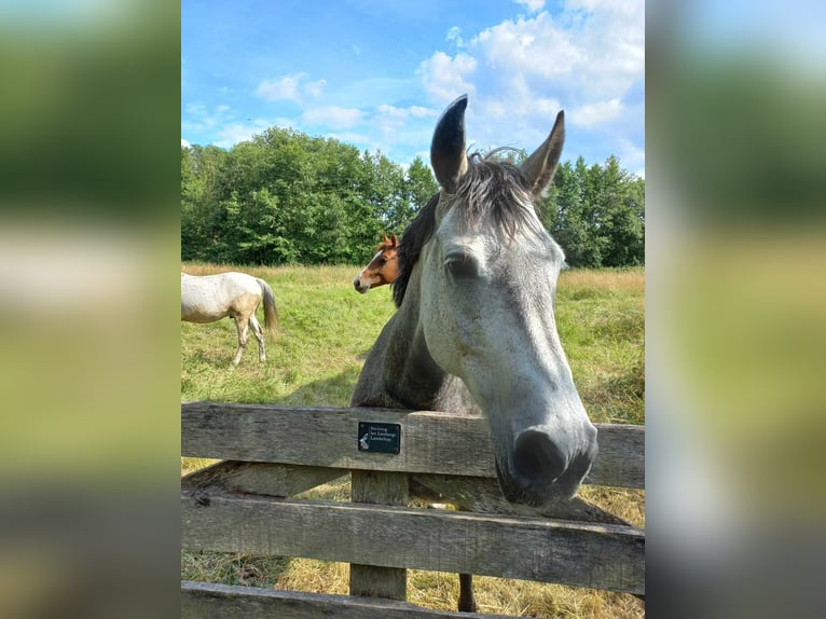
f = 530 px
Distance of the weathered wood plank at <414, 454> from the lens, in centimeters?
162.5 cm.
